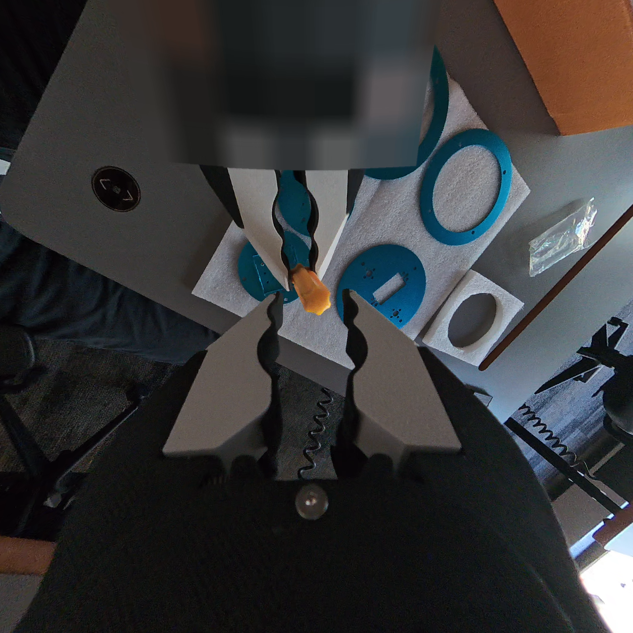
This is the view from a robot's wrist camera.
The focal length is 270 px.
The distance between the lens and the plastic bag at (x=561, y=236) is 0.35 metres.
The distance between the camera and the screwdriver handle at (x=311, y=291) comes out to 0.15 metres.
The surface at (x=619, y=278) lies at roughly 0.44 metres from the camera.
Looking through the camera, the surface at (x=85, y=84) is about 0.20 metres away.
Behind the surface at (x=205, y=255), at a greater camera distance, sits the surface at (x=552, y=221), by 0.09 metres.
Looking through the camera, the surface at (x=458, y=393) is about 0.08 metres away.
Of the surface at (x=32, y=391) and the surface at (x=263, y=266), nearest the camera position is the surface at (x=263, y=266).
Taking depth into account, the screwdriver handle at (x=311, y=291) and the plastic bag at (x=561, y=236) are 0.40 metres apart.
